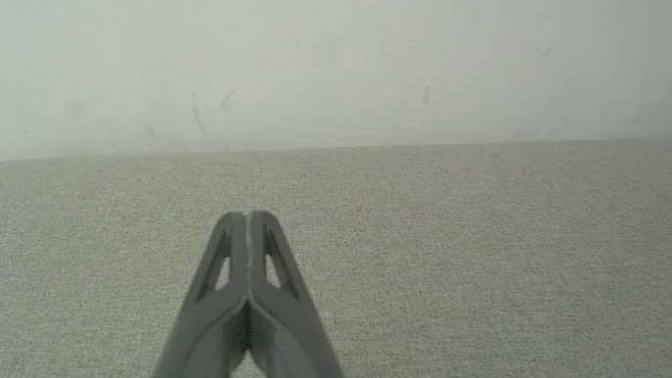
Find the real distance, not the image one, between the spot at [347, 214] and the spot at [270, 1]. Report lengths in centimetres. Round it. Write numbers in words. Twenty-six centimetres.
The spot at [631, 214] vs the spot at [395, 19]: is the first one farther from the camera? No.
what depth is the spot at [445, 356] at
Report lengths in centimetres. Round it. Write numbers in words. Twenty-five centimetres.
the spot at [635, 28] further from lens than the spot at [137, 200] Yes.
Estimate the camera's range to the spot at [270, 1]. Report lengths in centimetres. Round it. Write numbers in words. Forty-eight centimetres.
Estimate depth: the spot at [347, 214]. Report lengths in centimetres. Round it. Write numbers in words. Thirty-four centimetres.
